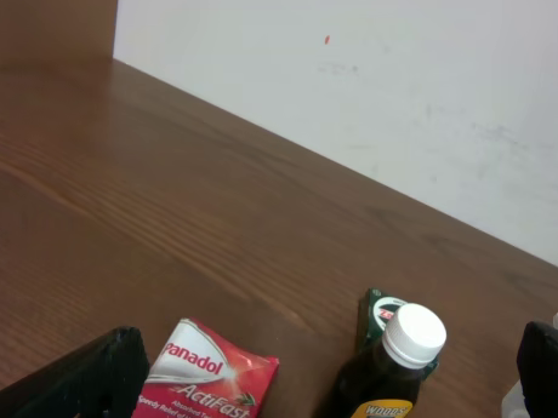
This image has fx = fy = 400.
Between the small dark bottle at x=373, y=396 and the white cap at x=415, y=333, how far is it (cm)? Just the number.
4.6
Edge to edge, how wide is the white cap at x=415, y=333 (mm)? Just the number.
29
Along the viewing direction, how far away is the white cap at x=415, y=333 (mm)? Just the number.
204
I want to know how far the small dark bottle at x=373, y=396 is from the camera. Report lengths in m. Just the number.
0.217
